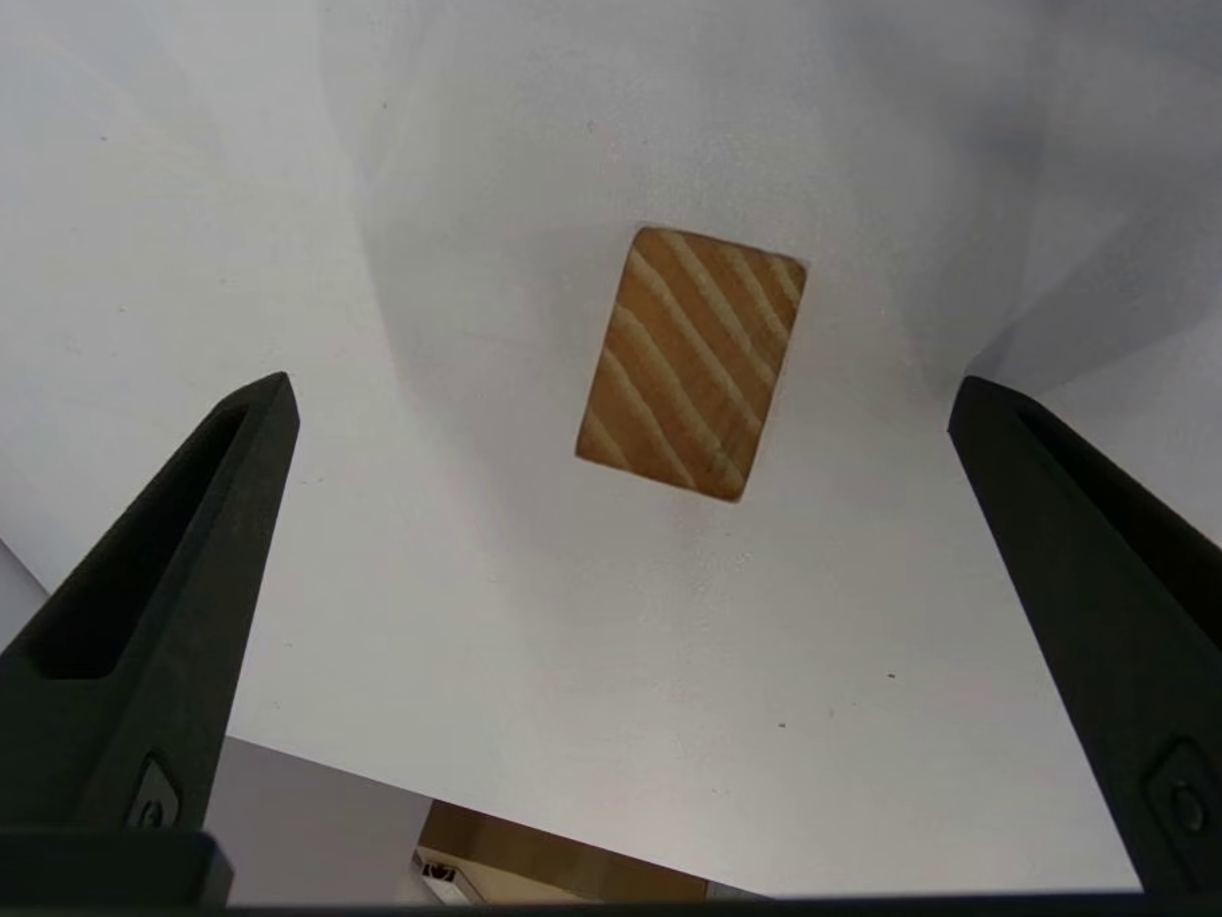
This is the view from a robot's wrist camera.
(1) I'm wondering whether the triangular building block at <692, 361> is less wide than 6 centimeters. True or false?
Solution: True.
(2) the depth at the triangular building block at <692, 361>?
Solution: It's roughly 12.4 centimeters from the lens.
